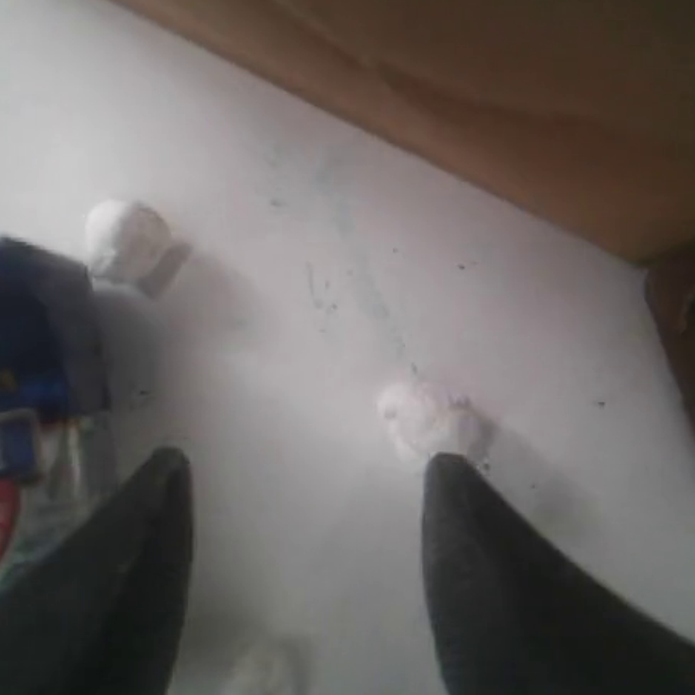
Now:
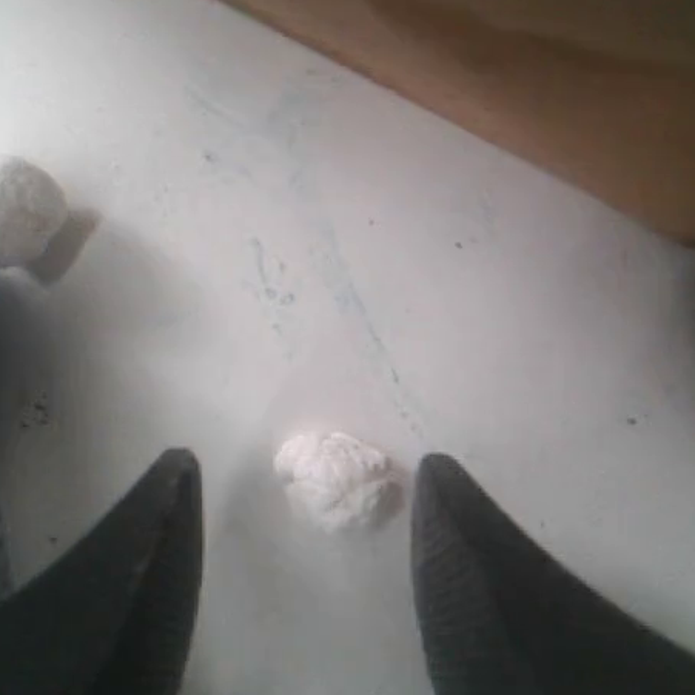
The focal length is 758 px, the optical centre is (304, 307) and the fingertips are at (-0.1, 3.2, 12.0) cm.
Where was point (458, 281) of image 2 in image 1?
[463, 293]
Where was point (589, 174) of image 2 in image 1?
[556, 209]
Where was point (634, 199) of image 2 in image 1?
[596, 229]
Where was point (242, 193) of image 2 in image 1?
[298, 229]
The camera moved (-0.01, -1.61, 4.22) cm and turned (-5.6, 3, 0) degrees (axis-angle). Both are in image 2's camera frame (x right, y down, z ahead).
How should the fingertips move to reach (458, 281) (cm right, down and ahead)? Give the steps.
In image 1: (463, 293)
Lens distortion: small
With the camera's turn undone = (463, 293) rotated by (5.6, -3, 0) degrees = (423, 219)
Disparity in y = 219 − 281 = -62 px
Pixels from centre = 219 − 307 = -88 px
Depth = (focal length × move down − pixels from centre × move ahead) ÷ disparity = (758 × (-1.61) − (-88) × 4.22) ÷ (-62) = (-1220.38 − (-371.36)) ÷ (-62) = -849.02 ÷ (-62) = 13.7 cm
Right of the camera = (x − centre x) × depth ÷ focal length = (458 − 304) × 13.7 ÷ 758 = 2.8 cm
Down from the camera = (y − centre y) × depth ÷ focal length = (281 − 307) × 13.7 ÷ 758 = -0.5 cm
Offset = (right, down, depth) − fingertips = (2.8, -0.5, 13.7) − (-0.1, 3.2, 12.0) = (2.9, -3.7, 1.7) cm
Is that point where the fingertips would close? no
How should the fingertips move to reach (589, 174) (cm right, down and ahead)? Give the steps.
In image 1: (556, 209)
Lens distortion: small
With the camera's turn undone = (556, 209) rotated by (5.6, -3, 0) degrees = (517, 135)
Disparity in x = 517 − 589 = -72 px
Pixels from centre = 517 − 304 = 213 px
Depth = (focal length × move right − pixels from centre × move ahead) ÷ disparity = (758 × (-0.01) − 213 × 4.22) ÷ (-72) = (-7.58 − 898.86) ÷ (-72) = -906.44 ÷ (-72) = 12.6 cm
Right of the camera = (x − centre x) × depth ÷ focal length = (589 − 304) × 12.6 ÷ 758 = 4.7 cm
Down from the camera = (y − centre y) × depth ÷ focal length = (174 − 307) × 12.6 ÷ 758 = -2.2 cm
Offset = (right, down, depth) − fingertips = (4.7, -2.2, 12.6) − (-0.1, 3.2, 12.0) = (4.8, -5.4, 0.6) cm
Is that point where the fingertips would close? no
